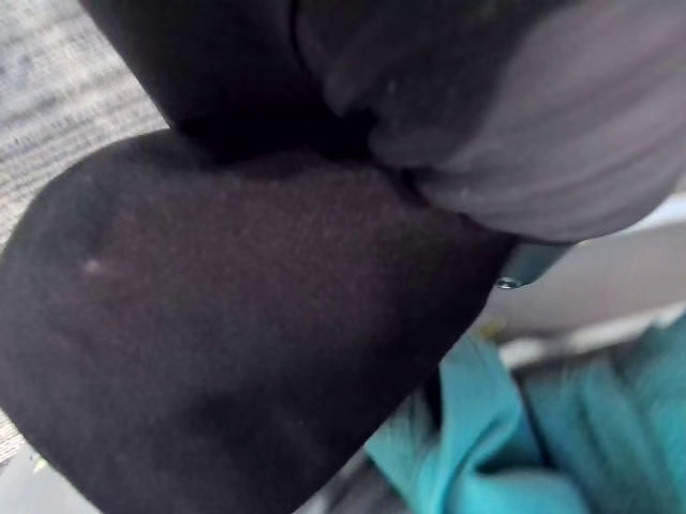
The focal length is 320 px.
(1) how far apart the surface at 178,79 and the surface at 83,276
Reply in plain English.
Solution: The segment joining the surface at 178,79 and the surface at 83,276 has a length of 4.9 cm.
(2) From the camera, how far is the surface at 468,248? Reply in plain English.
Solution: The camera sees the surface at 468,248 at a depth of 7.6 cm.
(3) At what distance from the camera does the surface at 243,77 appear? Reply in plain English.
Solution: Along the camera's viewing axis, the surface at 243,77 is 7.0 cm out.
(4) Now find how far the surface at 243,77 is from the surface at 468,248. Reply in plain English.
Solution: The straight-line distance between the surface at 468,248 and the surface at 243,77 is 6.3 cm.
(5) In this picture, how far from the camera is the surface at 142,435? Reply in plain English.
Solution: By my estimate, the surface at 142,435 is 6.7 cm from the camera.
(6) So how far away from us is the surface at 288,235 in this picture? Reply in plain English.
Solution: The camera is separated from the surface at 288,235 by 7.1 cm.
